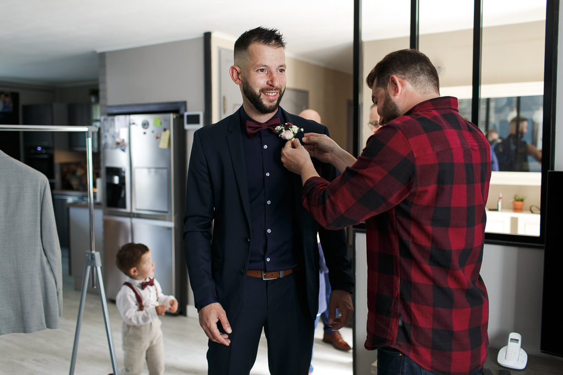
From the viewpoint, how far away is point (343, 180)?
1105 mm

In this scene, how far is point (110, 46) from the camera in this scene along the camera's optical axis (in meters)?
4.43

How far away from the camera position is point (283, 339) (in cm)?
140

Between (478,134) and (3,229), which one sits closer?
(478,134)

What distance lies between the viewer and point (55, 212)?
6723 millimetres

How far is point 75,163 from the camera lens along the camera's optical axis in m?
7.49

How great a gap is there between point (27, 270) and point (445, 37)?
13.7 ft

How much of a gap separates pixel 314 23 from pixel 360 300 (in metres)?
2.47

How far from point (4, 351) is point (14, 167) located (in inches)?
83.6

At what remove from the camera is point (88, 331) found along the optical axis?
3631mm

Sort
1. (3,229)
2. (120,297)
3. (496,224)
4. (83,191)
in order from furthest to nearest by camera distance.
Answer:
(83,191) > (496,224) > (120,297) > (3,229)

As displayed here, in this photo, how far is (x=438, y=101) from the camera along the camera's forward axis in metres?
1.15

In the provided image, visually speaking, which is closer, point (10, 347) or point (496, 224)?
point (10, 347)

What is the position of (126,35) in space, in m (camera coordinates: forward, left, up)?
(3.97, 1.46, 1.43)

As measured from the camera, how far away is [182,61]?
4.05 meters

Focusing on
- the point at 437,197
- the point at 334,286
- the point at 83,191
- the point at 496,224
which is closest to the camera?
the point at 437,197

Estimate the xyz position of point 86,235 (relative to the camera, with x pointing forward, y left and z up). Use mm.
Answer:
(4695, 2168, -532)

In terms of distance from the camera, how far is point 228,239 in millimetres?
1355

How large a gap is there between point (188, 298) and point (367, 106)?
2763mm

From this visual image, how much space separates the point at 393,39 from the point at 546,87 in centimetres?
280

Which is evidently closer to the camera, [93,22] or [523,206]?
[93,22]

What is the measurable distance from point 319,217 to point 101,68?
4287 millimetres

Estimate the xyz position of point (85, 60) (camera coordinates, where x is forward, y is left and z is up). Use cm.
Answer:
(528, 245, 159)
